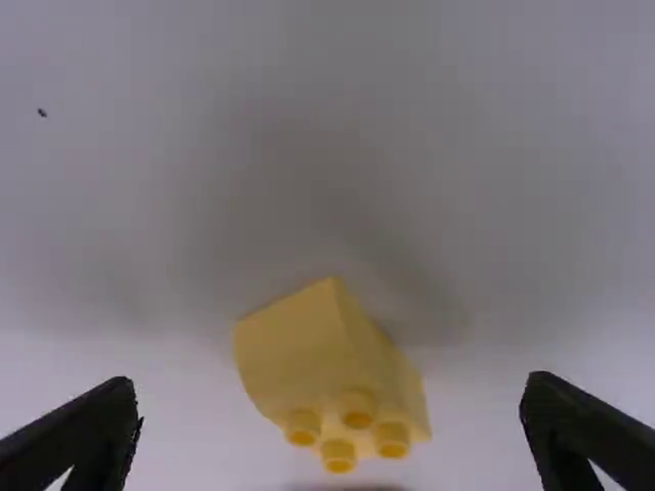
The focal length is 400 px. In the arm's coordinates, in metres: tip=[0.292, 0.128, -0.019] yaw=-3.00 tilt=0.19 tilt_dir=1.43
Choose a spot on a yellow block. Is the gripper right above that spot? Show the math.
Yellow block: pixel (321, 372)
Where the gripper would land: (331, 397)
Error right in the picture: about -0.002 m
Error up in the picture: about 0.008 m
Picture right, in the arm's axes = (cos(yaw), sin(yaw)) = (cos(-3.00), sin(-3.00)) = (-0.990, -0.141)
Picture up, in the arm's axes = (-sin(yaw), cos(yaw)) = (0.141, -0.990)
Move = error right * picture right + error up * picture up = -0.002 * (-0.990, -0.141) + 0.008 * (0.141, -0.990) = (0.003, -0.008) m
Target = tip + move = (0.292, 0.128) + (0.003, -0.008) = (0.295, 0.120) m
Length of the move = sqrt(0.003^2 + (-0.008)^2) = 0.009 m
Lined up (within 0.02 m)? 0.009 < 0.02, so yes
